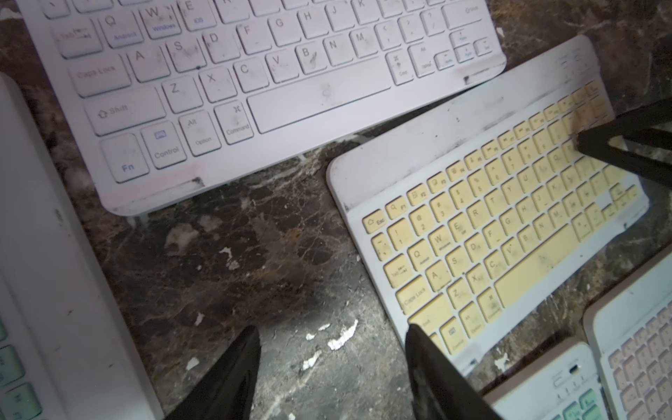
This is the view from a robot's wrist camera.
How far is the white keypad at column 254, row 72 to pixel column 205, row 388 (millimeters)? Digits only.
129

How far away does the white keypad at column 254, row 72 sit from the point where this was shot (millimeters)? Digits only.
126

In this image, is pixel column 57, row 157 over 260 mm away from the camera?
no

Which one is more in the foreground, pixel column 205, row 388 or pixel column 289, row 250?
pixel column 205, row 388

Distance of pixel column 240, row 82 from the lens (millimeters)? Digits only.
124

